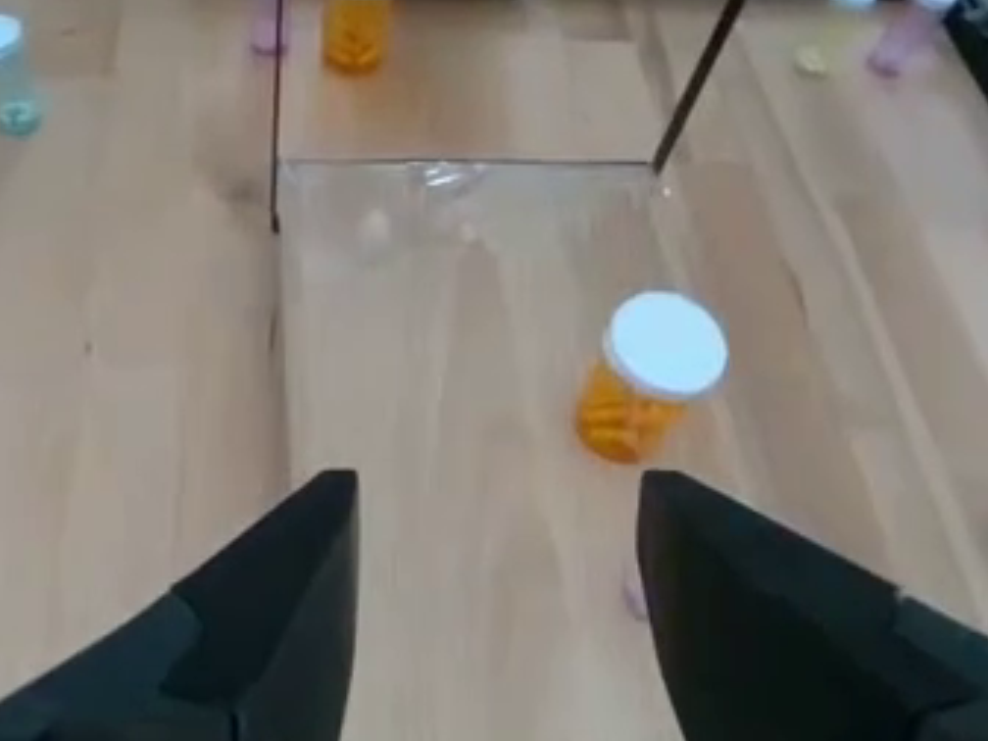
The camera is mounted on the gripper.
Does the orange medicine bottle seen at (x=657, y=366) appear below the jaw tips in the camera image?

No.

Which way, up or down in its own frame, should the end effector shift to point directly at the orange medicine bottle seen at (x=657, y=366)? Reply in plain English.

In the gripper frame, pointing straight at the orange medicine bottle seen at (x=657, y=366) requires the gripper to move down.

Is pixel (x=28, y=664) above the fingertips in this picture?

No.

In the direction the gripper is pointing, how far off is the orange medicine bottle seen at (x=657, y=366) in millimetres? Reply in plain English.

The approach depth from the fingertips to the orange medicine bottle seen at (x=657, y=366) is about 236 millimetres.

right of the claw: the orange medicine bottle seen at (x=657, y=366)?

yes

